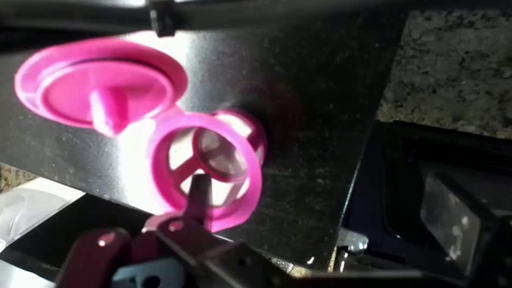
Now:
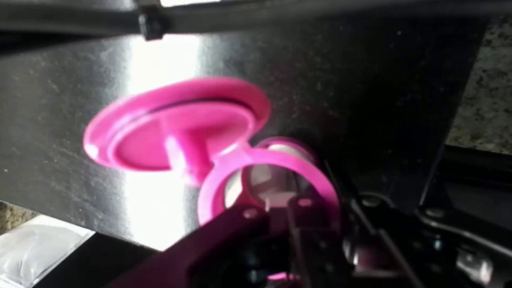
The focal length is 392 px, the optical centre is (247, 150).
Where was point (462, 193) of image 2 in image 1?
[434, 170]
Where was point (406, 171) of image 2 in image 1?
[347, 126]
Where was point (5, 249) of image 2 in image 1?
out of view
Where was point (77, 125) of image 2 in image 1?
hidden
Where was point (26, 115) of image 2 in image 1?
[3, 72]
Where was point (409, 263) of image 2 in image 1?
on the gripper
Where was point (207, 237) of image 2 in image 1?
on the gripper
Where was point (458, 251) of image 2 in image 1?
on the gripper
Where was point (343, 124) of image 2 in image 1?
[288, 80]
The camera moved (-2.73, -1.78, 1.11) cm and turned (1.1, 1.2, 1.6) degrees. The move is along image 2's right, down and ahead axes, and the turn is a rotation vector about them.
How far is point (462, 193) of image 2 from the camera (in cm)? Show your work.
Match in image 1: (434, 170)
Lens distortion: small
With the camera's turn undone = (434, 170) rotated by (-1.1, -1.2, -1.6) degrees = (425, 172)
Shift in x = 425 - 462 = -37 px
Pixels from centre = 425 - 247 = 178 px
Depth = (focal length · move right - pixels from centre · move ahead) / shift = (392 · (-2.73) - 178 · 1.11) / (-37) = (-1070.16 - 197.58) / (-37) = -1267.74 / (-37) = 34.3 cm
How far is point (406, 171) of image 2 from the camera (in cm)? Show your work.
Match in image 1: (347, 126)
Lens distortion: small
With the camera's turn undone = (347, 126) rotated by (-1.1, -1.2, -1.6) degrees = (338, 131)
Shift in x = 338 - 406 = -68 px
Pixels from centre = 338 - 247 = 91 px
Depth = (focal length · move right - pixels from centre · move ahead) / shift = (392 · (-2.73) - 91 · 1.11) / (-68) = (-1070.16 - 101.01) / (-68) = -1171.17 / (-68) = 17.2 cm
